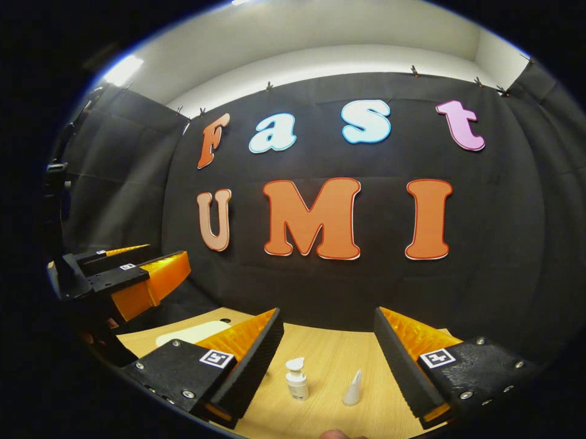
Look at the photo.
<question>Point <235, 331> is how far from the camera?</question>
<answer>10 centimetres</answer>
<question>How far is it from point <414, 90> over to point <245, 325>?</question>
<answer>98 centimetres</answer>
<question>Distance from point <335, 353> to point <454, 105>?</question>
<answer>119 centimetres</answer>
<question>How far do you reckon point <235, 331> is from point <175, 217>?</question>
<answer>109 centimetres</answer>
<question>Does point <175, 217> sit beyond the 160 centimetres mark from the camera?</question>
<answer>Nope</answer>
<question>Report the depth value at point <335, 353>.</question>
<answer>50 centimetres</answer>
